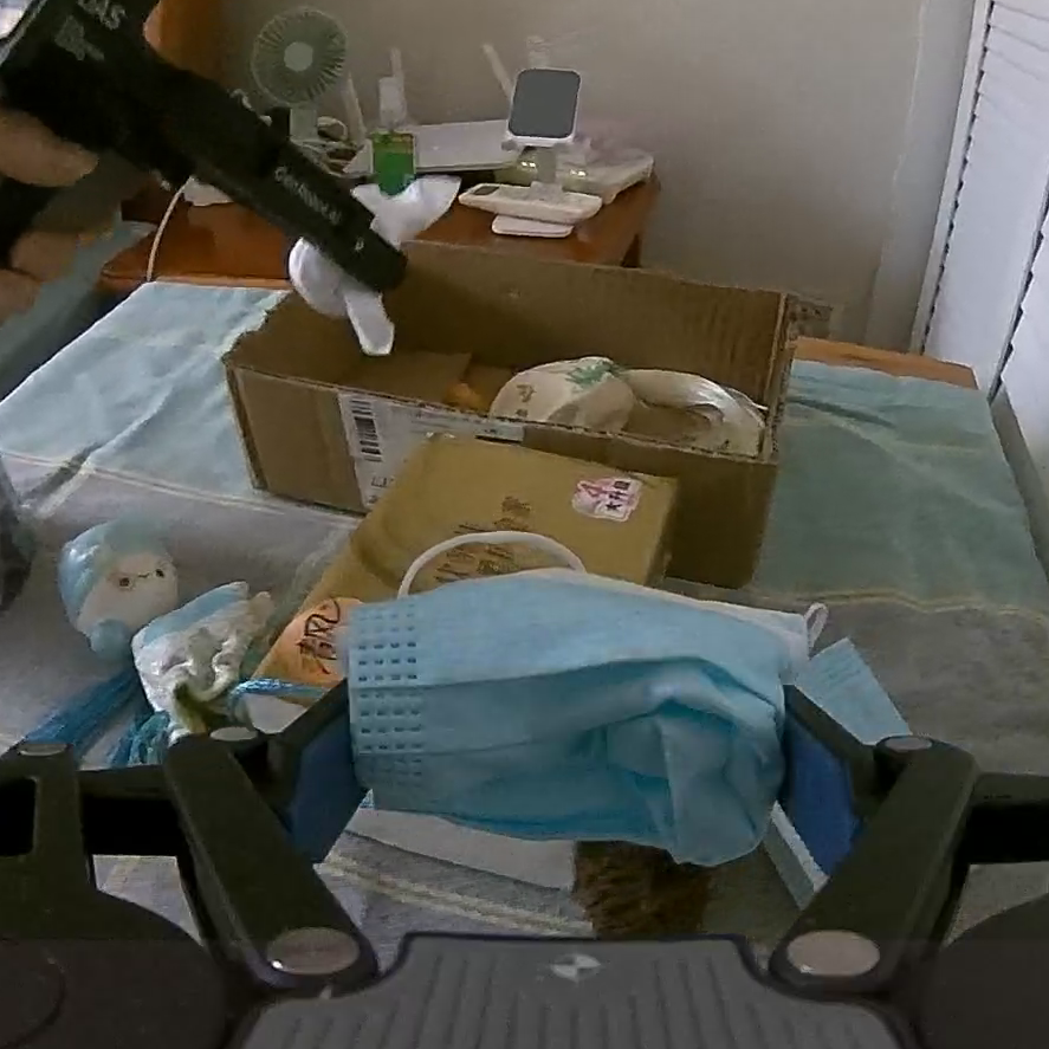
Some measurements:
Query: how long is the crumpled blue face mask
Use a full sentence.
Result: From one end to the other, the crumpled blue face mask is roughly 6.0 cm.
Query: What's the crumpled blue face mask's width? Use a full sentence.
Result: The estimated width of the crumpled blue face mask is 3.9 cm.
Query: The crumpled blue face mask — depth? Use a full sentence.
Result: The range from the camera to the crumpled blue face mask is 11.5 cm.
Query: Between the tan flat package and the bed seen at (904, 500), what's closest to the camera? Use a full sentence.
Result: Between the tan flat package and the bed, the lens is nearest to the tan flat package.
